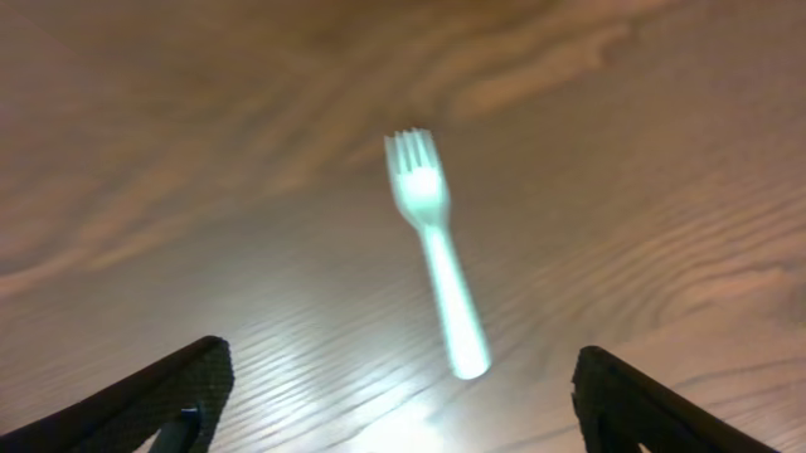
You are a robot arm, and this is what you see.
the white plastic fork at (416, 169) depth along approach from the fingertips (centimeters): 16
